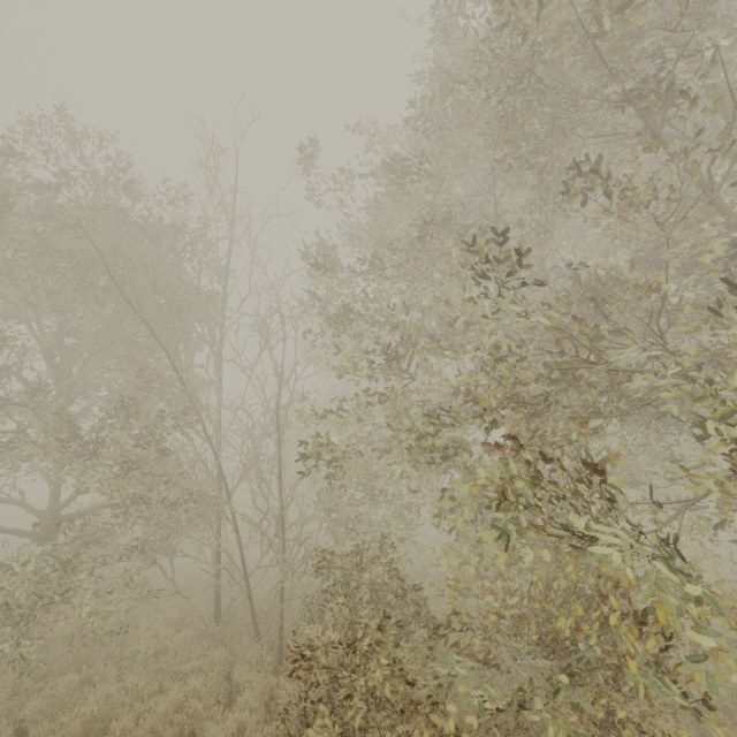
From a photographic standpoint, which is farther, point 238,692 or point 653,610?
point 238,692

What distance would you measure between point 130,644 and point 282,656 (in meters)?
3.35

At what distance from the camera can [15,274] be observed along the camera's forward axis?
339 inches

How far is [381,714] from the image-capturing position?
198 inches

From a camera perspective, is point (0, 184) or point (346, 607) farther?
point (0, 184)

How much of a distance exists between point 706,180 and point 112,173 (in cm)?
1316

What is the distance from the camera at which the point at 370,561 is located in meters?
8.19

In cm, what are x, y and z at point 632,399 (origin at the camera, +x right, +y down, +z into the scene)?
(375, 43, 523)

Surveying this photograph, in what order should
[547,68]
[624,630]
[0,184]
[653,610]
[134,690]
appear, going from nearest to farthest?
1. [653,610]
2. [624,630]
3. [547,68]
4. [134,690]
5. [0,184]

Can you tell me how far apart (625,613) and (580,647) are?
0.73 metres

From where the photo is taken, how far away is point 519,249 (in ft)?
11.9

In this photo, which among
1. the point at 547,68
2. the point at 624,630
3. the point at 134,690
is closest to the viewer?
the point at 624,630

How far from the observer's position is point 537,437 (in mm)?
4531

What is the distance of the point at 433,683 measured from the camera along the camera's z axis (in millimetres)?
4910

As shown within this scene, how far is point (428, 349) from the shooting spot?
682cm

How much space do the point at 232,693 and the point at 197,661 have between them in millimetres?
1032

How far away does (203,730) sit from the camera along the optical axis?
6152mm

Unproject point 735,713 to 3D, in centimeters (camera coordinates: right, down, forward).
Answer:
(599, 563, 602)

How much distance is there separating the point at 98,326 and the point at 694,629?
1015 centimetres

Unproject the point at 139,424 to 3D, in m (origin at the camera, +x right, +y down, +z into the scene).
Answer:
(-5.84, 1.43, 9.41)

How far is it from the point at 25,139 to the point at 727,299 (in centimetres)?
1531

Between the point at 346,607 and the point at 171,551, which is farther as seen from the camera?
the point at 171,551

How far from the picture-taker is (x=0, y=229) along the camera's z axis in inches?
363
